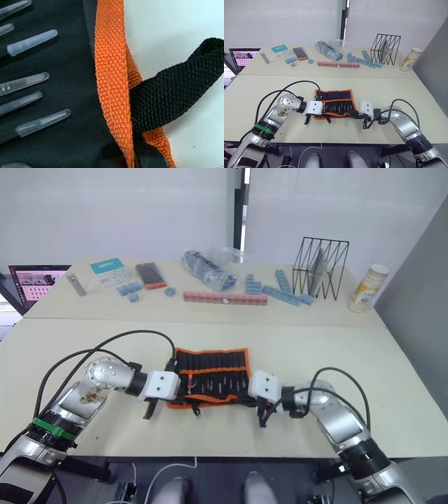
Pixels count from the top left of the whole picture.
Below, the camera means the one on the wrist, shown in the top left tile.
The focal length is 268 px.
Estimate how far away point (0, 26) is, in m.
0.148
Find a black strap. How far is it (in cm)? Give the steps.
Pixel: (181, 81)
Edge pixels: (171, 66), (196, 102)
Size in the image = sqrt((196 - 171)^2 + (102 - 66)^2) = 44 px
Physical size: about 1.6 cm
Distance from the camera = focal length * physical size / size in the image = 268 * 1.6 / 44 = 9.7 cm
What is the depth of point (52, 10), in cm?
14.2
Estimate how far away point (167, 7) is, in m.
0.125
